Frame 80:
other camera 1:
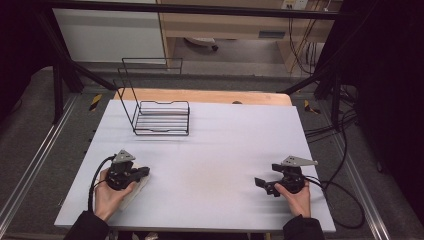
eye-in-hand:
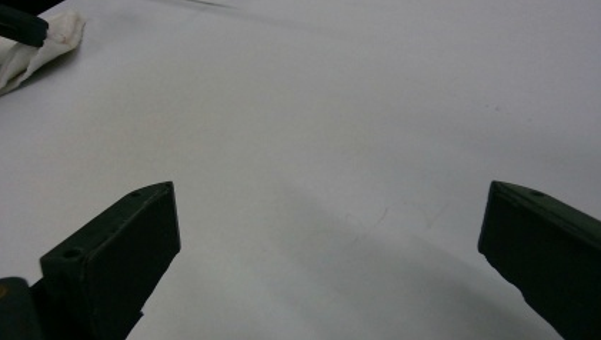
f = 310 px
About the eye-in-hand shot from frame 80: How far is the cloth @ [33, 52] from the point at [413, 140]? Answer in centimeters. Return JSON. {"answer_cm": 39.9}
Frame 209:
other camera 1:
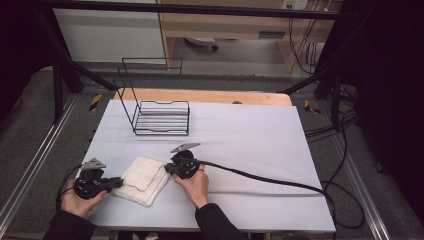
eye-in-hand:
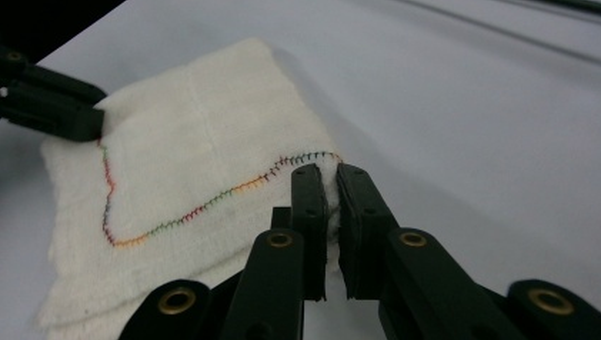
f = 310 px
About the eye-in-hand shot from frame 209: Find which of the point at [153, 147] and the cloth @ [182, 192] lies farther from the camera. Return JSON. {"answer": "point at [153, 147]"}
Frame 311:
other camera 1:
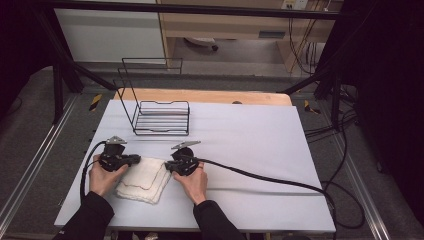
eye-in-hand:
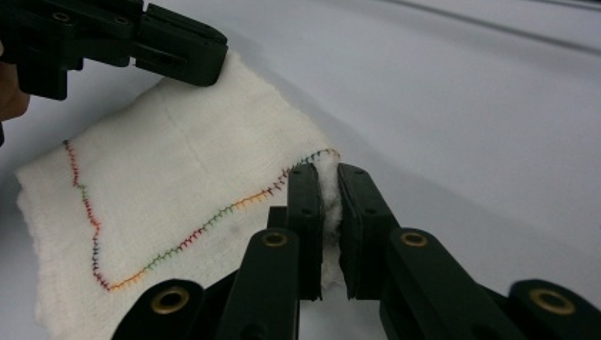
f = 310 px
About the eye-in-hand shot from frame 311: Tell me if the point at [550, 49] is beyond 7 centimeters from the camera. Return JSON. {"answer": true}
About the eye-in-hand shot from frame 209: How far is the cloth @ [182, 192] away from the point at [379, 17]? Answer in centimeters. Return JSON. {"answer_cm": 14.4}
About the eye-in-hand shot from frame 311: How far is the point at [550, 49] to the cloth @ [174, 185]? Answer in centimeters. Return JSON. {"answer_cm": 16.4}
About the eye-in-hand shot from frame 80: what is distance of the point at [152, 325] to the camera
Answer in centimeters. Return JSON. {"answer_cm": 13.5}
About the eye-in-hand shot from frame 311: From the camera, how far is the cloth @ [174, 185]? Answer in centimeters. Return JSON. {"answer_cm": 13.2}
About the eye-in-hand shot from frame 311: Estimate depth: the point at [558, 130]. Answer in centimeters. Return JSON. {"answer_cm": 10.9}
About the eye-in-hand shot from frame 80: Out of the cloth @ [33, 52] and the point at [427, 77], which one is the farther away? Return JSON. {"answer": "cloth @ [33, 52]"}
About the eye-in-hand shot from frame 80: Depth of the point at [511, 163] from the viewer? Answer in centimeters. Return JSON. {"answer_cm": 14.0}
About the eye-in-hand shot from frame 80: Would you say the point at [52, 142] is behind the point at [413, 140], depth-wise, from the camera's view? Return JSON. {"answer": true}
